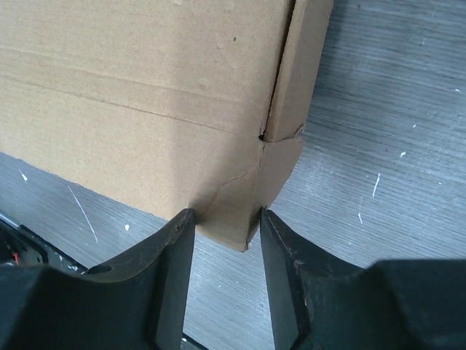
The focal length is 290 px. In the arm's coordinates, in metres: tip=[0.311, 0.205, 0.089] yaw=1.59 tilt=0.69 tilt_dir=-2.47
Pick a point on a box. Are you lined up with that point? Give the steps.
Box: at (167, 106)
Going straight down, the gripper lands at: (224, 212)
Error right in the picture ≈ -0.025 m
Error up in the picture ≈ 0.053 m
Picture right, in the arm's axes = (cos(yaw), sin(yaw)) = (cos(1.59), sin(1.59)) = (-0.019, 1.000)
Picture up, in the arm's axes = (-sin(yaw), cos(yaw)) = (-1.000, -0.019)
Move = error right × picture right + error up × picture up = -0.025 × (-0.019, 1.000) + 0.053 × (-1.000, -0.019) = (-0.053, -0.026) m
New position = tip + move = (0.311, 0.205) + (-0.053, -0.026) = (0.258, 0.179) m
Distance to move = √((-0.053)² + (-0.026)²) = 0.059 m
Lined up (within 0.02 m)? 0.059 ≥ 0.02, so no
